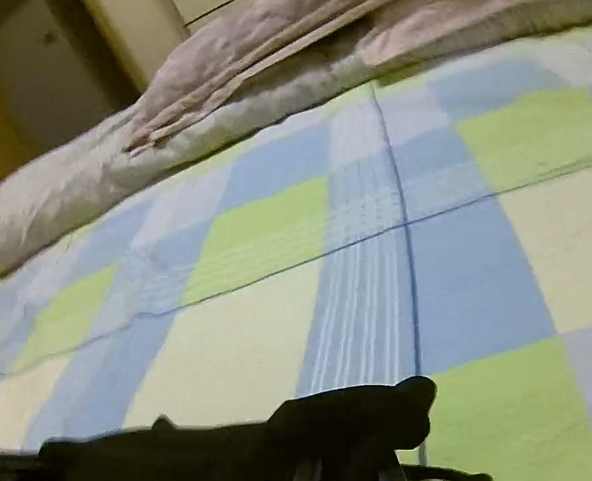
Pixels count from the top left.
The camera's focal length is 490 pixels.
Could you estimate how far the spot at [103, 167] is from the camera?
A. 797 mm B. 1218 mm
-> A.
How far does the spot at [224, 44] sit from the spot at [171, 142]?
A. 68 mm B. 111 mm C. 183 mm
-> C.
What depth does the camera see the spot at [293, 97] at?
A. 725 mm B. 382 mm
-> A.
